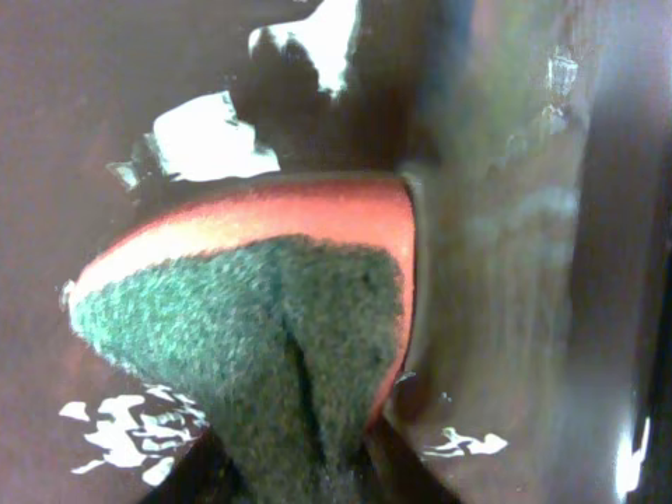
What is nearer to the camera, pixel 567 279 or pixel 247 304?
pixel 247 304

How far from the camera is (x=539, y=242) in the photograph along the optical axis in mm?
84

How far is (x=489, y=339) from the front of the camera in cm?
8.7

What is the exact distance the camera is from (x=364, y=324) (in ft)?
0.216

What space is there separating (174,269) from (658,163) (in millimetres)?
84

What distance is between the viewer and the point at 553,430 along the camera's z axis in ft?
0.320

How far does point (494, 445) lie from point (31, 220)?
9.9cm

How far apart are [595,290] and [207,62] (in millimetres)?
82

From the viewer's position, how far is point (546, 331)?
0.293ft

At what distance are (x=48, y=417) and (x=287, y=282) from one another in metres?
0.064

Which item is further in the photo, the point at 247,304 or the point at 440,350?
the point at 440,350

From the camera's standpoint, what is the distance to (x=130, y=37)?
6.9 cm

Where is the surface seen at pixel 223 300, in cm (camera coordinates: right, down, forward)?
(-1.6, 0.7, 6.5)

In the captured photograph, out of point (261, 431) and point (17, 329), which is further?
point (17, 329)

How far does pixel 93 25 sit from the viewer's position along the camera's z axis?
0.227 feet

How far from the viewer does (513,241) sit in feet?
0.271

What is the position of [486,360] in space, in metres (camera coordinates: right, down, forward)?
(0.028, 0.021, 0.089)

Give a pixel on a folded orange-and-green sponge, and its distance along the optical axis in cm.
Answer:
(262, 336), 6.5 cm
